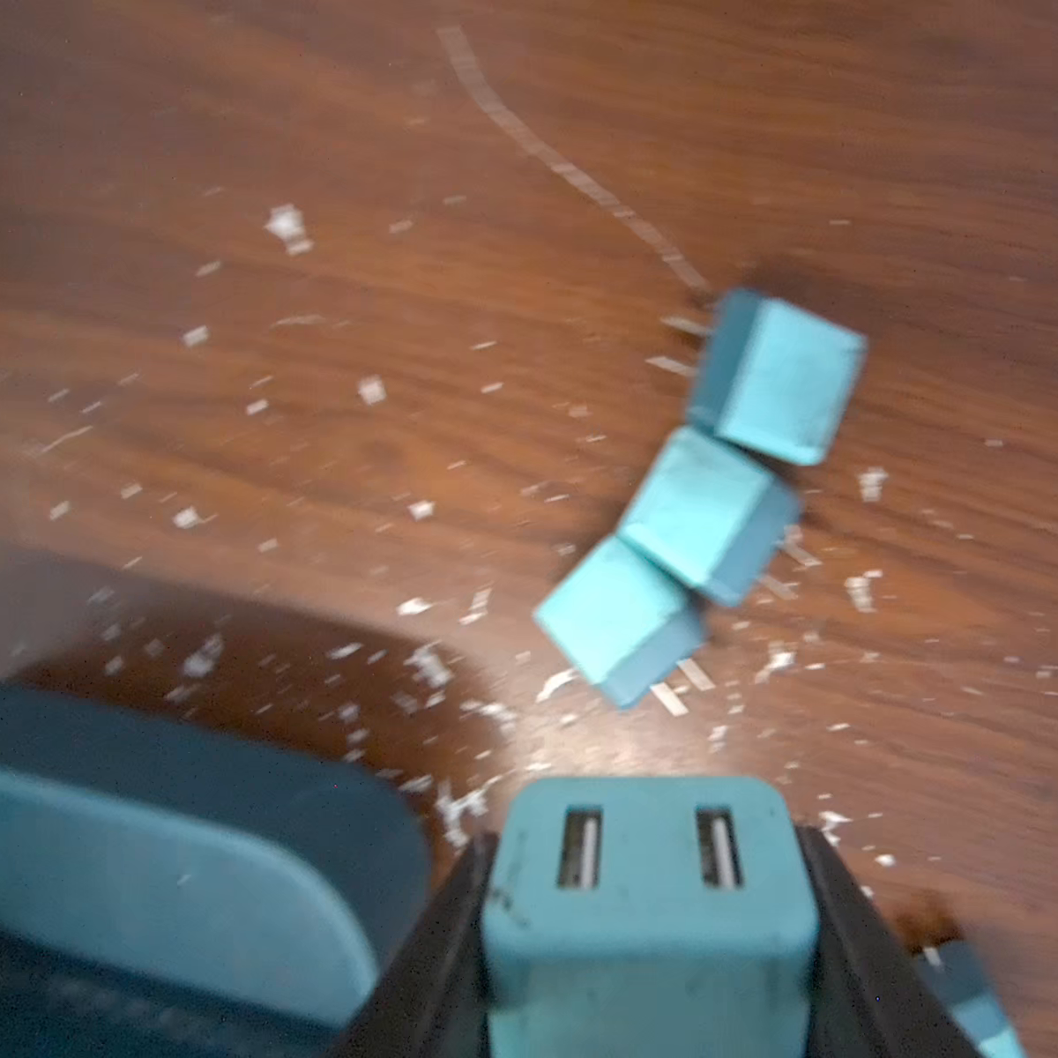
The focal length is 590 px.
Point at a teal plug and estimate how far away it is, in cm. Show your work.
Pixel: (650, 912)
Endpoints: (482, 917), (818, 917)
Span in the image = 818 − 482 = 336 px
Real span ≈ 3.9 cm
Distance from the camera = focal length × real span ÷ span in the image = 590 × 3.9 ÷ 336 = 6.8 cm
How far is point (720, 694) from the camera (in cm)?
22.5
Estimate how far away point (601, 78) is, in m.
0.199
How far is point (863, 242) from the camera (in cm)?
19.9
